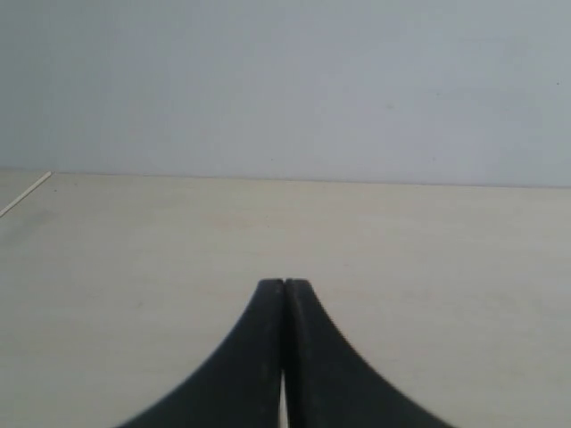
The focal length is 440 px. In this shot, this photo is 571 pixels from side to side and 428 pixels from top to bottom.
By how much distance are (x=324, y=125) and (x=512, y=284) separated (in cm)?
33.6

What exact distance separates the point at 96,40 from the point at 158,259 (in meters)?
0.328

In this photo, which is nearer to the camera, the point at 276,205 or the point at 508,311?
the point at 508,311

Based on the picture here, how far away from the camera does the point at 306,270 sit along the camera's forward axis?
19.72 inches

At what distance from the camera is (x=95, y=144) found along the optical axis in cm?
70.4

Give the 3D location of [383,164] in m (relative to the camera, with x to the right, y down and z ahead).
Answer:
(0.159, -0.048, 0.706)

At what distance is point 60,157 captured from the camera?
0.717m

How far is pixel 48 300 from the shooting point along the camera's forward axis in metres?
0.450

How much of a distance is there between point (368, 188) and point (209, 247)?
29.0 cm

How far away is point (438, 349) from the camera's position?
0.397m

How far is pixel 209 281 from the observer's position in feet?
1.579

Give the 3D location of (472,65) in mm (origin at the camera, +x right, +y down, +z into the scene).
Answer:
(264, -181, 622)

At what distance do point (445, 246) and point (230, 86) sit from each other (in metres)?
0.371

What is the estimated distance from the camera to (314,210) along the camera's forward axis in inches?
24.87

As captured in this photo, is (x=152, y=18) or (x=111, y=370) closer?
(x=111, y=370)

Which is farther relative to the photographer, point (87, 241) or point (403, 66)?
point (403, 66)

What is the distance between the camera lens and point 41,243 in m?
0.544
